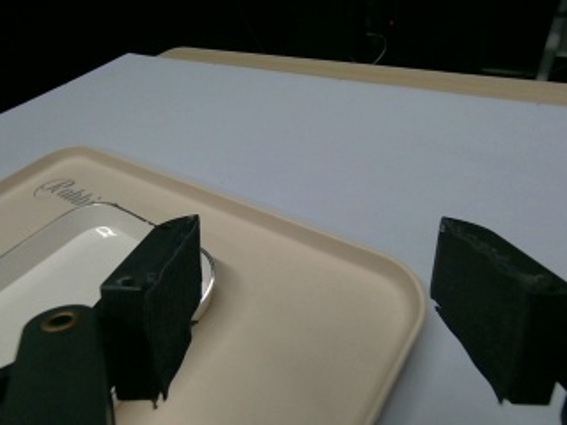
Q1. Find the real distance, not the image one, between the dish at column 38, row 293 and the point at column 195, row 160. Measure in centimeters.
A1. Straight line: 16.8 centimeters.

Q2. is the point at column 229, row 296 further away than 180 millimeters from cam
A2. Yes.

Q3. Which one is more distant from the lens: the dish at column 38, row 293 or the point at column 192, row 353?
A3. The dish at column 38, row 293 sits farther back.

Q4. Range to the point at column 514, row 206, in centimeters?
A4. Roughly 25.4 centimeters from the viewpoint.

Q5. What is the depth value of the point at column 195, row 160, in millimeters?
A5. About 358 millimeters from the camera.

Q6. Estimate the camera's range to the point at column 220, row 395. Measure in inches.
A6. The depth is 7.2 inches.

